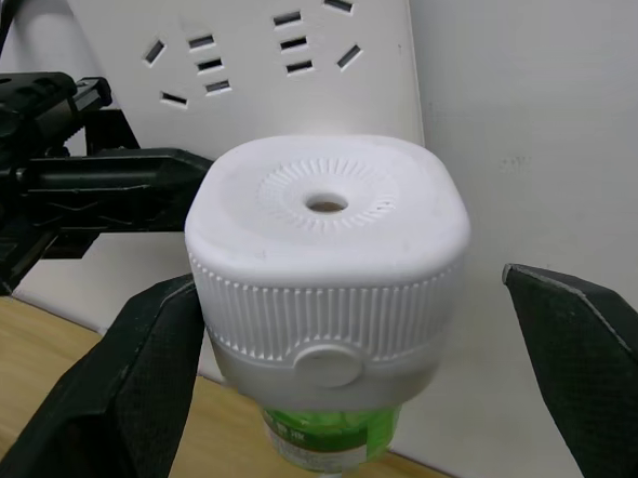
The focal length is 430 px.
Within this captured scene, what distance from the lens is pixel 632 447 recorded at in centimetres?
6.2

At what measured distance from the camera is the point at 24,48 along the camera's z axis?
9.00 inches

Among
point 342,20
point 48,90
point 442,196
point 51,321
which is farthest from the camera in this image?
point 51,321

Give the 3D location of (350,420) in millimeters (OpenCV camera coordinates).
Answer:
(8, 44, 103)

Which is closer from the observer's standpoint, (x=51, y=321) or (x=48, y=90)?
(x=48, y=90)

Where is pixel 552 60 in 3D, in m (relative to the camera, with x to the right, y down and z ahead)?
(0.075, -0.058, 0.134)

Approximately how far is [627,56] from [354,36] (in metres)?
0.085

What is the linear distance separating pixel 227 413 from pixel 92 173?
0.265 metres

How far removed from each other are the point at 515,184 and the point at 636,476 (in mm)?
120

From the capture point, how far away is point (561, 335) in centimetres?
7.9

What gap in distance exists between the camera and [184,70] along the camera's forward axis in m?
0.130

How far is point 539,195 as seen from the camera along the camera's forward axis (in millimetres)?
162

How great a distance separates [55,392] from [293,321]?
0.038 m

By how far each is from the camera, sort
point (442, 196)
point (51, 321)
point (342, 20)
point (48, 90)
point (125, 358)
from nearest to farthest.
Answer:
1. point (125, 358)
2. point (442, 196)
3. point (342, 20)
4. point (48, 90)
5. point (51, 321)

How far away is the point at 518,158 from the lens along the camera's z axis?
0.157 m

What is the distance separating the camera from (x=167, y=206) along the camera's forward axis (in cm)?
13.3

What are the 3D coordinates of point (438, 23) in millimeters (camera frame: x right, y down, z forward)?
(39, -70, 136)

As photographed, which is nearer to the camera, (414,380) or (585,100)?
(414,380)

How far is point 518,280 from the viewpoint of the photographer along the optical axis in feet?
0.314

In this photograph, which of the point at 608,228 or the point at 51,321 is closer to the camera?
the point at 608,228

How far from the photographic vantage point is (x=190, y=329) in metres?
0.083

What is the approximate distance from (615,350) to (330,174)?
2.52 inches

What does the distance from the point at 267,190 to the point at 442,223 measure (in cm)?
3.7
